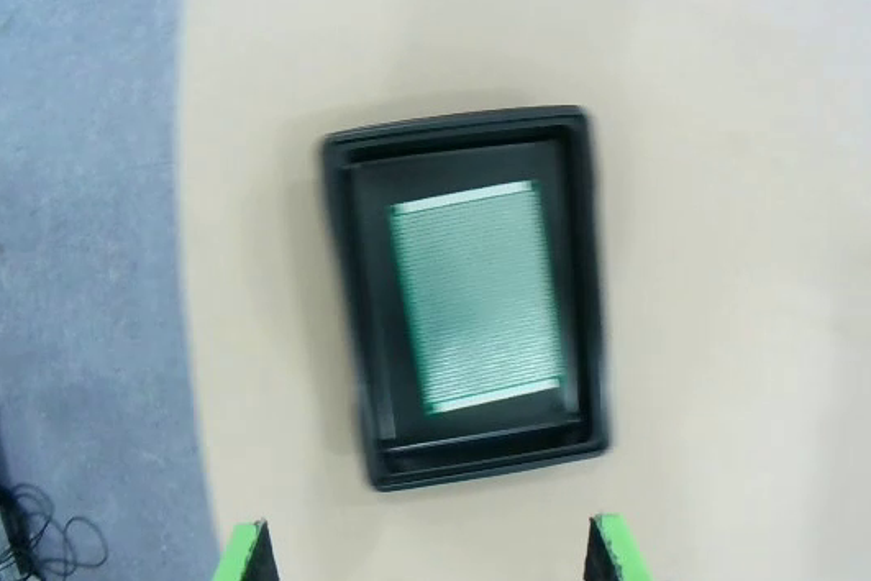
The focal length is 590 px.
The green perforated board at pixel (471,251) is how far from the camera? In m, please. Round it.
0.32
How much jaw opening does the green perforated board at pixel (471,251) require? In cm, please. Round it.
8
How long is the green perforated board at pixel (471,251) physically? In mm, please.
119
